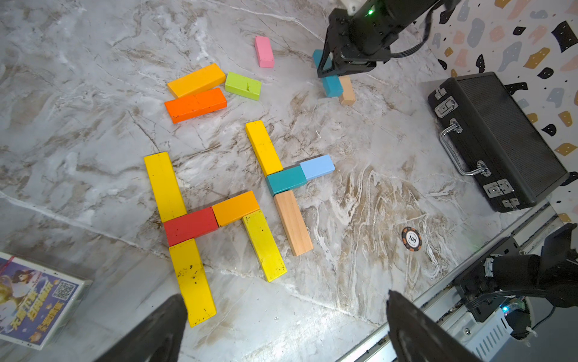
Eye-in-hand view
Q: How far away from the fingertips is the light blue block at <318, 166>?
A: 26.7 cm
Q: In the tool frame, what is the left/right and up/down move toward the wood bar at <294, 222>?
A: 1.3 cm right, 8.9 cm down
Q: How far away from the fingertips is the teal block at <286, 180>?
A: 23.1 cm
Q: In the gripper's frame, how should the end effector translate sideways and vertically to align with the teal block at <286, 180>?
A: 0.2 cm right, 4.5 cm down
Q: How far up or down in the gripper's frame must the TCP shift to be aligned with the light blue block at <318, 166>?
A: 3.6 cm down
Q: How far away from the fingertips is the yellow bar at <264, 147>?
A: 26.0 cm
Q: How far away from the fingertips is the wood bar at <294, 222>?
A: 20.5 cm
